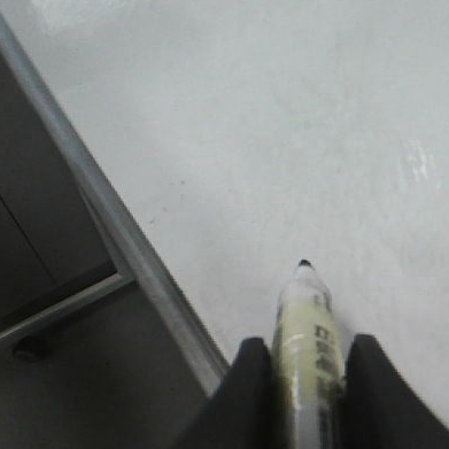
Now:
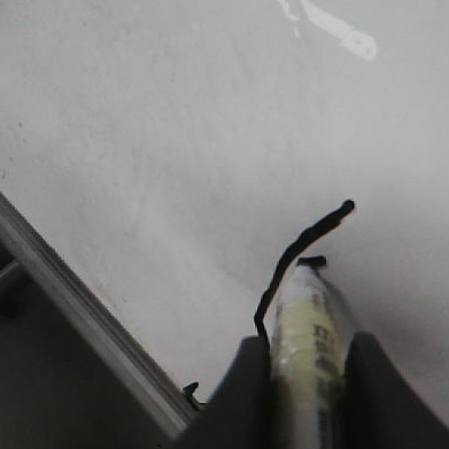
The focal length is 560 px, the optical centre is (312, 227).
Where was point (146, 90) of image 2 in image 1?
[311, 174]
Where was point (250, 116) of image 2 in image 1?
[403, 211]
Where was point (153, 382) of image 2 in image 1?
hidden
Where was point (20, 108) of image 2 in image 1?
[186, 169]
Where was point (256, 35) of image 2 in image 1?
[423, 149]
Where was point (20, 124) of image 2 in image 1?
[182, 182]
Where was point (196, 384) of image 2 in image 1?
hidden
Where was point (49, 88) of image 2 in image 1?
[219, 159]
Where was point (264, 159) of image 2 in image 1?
[409, 247]
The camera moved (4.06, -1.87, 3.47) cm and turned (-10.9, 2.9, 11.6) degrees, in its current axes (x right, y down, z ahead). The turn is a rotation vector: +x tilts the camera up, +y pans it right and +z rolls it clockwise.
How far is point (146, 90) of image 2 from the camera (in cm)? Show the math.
In image 1: (311, 174)
Lens distortion: small
Corrected for the turn = (311, 174) rotated by (10.9, -2.9, -11.6) degrees = (260, 68)
Shift in x = 260 - 146 = 114 px
Pixels from centre = 260 - 312 = -52 px
Depth = (focal length · move right - pixels from centre · move ahead) / shift = (560 · 4.06 - (-52) · 3.47) / 114 = (2273.6 - (-180.44)) / 114 = 2454.04 / 114 = 21.5 cm
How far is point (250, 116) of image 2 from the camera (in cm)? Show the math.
In image 1: (403, 211)
Lens distortion: small
Corrected for the turn = (403, 211) rotated by (10.9, -2.9, -11.6) degrees = (360, 88)
Shift in x = 360 - 250 = 110 px
Pixels from centre = 360 - 312 = 48 px
Depth = (focal length · move right - pixels from centre · move ahead) / shift = (560 · 4.06 - 48 · 3.47) / 110 = (2273.6 - 166.56) / 110 = 2107.04 / 110 = 19.2 cm
